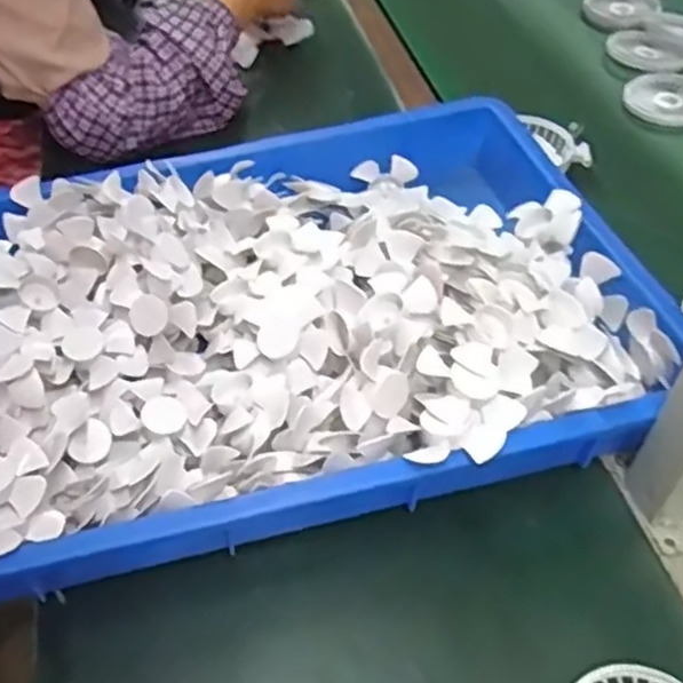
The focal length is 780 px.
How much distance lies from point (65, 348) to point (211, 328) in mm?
111

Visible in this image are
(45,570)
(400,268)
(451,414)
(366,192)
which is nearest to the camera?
(45,570)

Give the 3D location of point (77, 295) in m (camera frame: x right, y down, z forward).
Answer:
(-0.209, -0.036, 0.597)

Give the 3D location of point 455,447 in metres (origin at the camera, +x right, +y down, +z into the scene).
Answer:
(0.068, 0.065, 0.486)

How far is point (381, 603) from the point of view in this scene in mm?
499

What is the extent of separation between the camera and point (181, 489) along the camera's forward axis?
0.492 meters

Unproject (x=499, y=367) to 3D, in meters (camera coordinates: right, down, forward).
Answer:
(0.100, 0.017, 0.520)

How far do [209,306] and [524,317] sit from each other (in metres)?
0.233

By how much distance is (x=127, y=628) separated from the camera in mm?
484

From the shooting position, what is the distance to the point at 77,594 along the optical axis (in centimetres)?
49.7

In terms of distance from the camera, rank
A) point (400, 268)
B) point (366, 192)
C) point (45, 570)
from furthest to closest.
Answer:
1. point (366, 192)
2. point (400, 268)
3. point (45, 570)

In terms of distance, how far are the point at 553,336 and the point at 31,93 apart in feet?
1.801

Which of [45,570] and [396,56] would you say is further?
[396,56]

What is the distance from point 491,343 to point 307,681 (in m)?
0.242

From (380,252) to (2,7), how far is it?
1.371 feet

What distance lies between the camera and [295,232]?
24.70 inches

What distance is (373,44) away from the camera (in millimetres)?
969

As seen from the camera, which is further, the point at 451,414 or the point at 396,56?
the point at 396,56

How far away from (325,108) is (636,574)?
0.602m

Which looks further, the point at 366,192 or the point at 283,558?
the point at 366,192

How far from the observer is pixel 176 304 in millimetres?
577

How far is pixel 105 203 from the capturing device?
2.018 ft

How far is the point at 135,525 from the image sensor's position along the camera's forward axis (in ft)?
1.515
